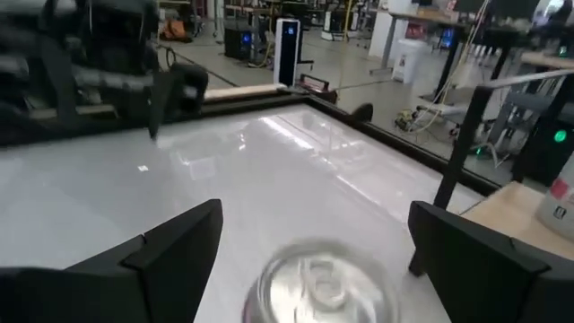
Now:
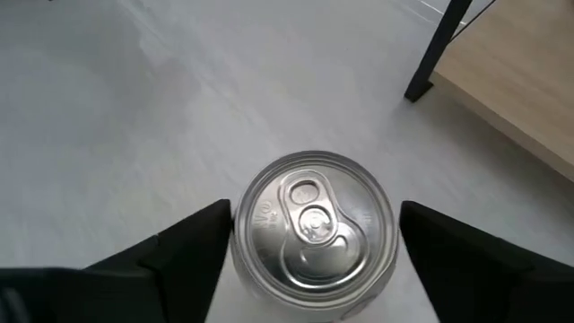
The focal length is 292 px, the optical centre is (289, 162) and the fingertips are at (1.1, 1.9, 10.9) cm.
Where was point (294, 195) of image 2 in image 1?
[312, 272]
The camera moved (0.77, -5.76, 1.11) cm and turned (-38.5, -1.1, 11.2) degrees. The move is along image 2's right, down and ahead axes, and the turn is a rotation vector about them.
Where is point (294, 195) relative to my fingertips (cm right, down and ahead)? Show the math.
Match in image 1: (312, 272)
Lens distortion: small
Without the rotation = (312, 272) rotated by (38.5, 1.1, -11.2) degrees = (319, 62)
Disparity in y = 62 - 195 = -133 px
Pixels from centre = 62 - 162 = -100 px
Depth = (focal length * move down - pixels from centre * move ahead) / disparity = (292 * (-5.76) - (-100) * 1.11) / (-133) = (-1681.92 - (-111)) / (-133) = -1570.92 / (-133) = 11.8 cm
Right of the camera = (x - centre x) * depth / focal length = (294 - 289) * 11.8 / 292 = 0.2 cm
Down from the camera = (y - centre y) * depth / focal length = (195 - 162) * 11.8 / 292 = 1.3 cm
Offset = (right, down, depth) - fingertips = (0.2, 1.3, 11.8) - (1.1, 1.9, 10.9) = (-0.9, -0.6, 0.9) cm
Between the fingers? maybe
